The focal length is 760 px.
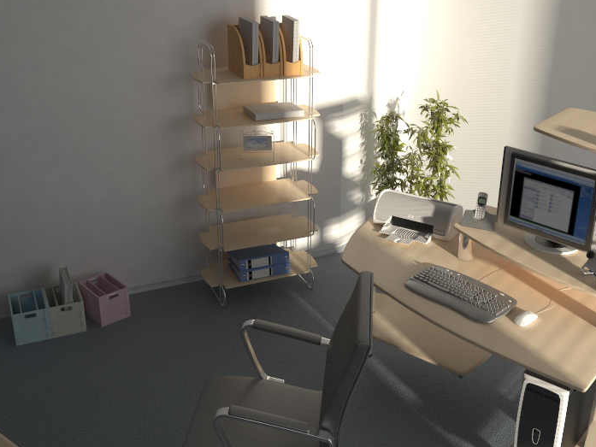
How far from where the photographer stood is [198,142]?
459 centimetres

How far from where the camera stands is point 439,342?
3.77 metres

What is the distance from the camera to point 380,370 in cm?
404

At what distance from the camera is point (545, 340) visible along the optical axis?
9.74 feet

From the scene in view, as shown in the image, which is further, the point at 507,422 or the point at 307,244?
the point at 307,244

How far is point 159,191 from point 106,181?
1.05 ft

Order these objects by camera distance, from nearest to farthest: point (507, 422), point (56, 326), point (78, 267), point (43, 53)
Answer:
point (507, 422)
point (43, 53)
point (56, 326)
point (78, 267)

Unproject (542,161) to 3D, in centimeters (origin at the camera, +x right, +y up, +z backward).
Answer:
(106, 27, -323)

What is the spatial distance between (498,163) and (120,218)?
2.54 meters

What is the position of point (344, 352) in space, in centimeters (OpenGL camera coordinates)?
(16, -44, -258)

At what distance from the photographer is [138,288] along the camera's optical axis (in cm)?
479

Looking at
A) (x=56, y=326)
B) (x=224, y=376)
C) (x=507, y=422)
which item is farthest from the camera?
(x=56, y=326)

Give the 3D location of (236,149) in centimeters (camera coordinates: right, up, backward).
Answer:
(-37, 45, -460)

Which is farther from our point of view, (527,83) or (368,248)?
(527,83)

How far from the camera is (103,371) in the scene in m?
4.05

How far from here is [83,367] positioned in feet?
13.4

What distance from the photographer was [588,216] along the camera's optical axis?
3150mm

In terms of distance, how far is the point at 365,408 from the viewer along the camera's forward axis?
12.3 ft

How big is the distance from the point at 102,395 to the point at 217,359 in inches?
24.3

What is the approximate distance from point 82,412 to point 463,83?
3193 mm

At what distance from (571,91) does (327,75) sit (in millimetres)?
1553

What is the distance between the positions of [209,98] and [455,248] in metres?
1.75

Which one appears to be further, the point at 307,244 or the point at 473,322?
the point at 307,244
